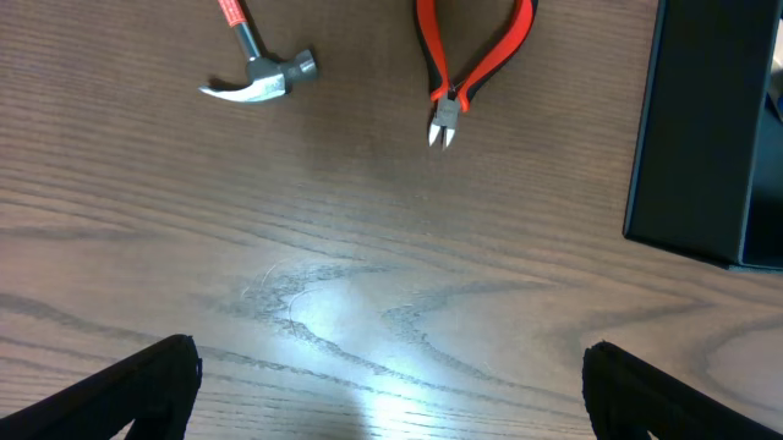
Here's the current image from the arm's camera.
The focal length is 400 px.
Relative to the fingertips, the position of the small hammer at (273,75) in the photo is higher.
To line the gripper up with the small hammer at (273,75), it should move 6.8 centimetres left and 4.8 centimetres up.
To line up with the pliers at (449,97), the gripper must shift right.
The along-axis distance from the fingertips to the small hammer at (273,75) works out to 16.4 centimetres.
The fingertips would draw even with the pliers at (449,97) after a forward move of 17.2 centimetres.
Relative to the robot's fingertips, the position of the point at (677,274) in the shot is higher.
